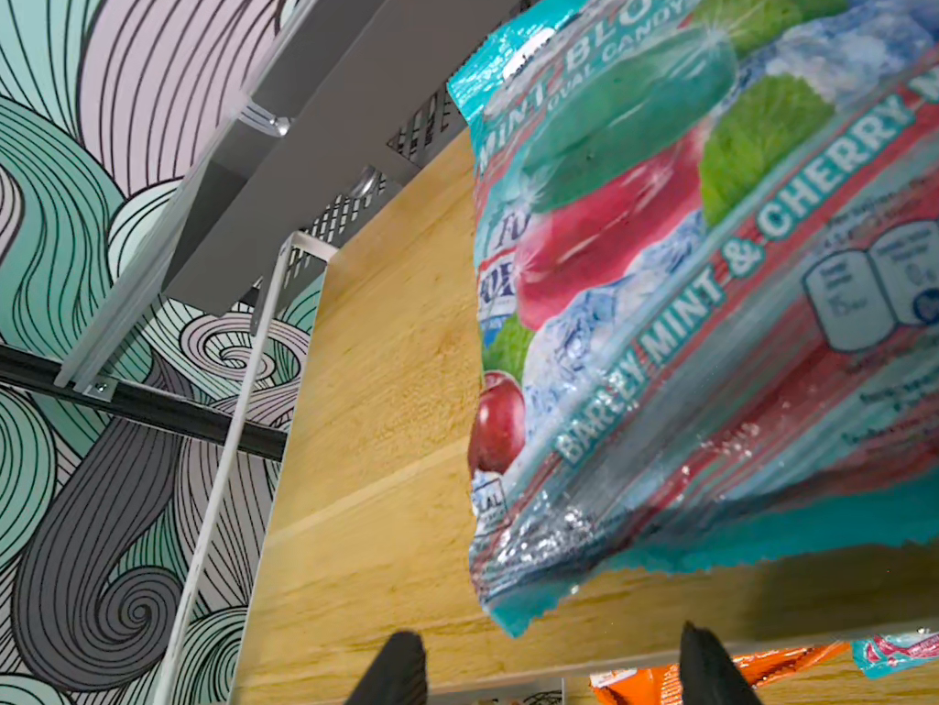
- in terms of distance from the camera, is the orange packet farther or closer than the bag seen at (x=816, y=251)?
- Farther.
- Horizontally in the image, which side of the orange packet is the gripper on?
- Left.
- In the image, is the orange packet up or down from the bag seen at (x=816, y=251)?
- Down.
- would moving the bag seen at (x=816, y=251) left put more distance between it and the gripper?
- No.
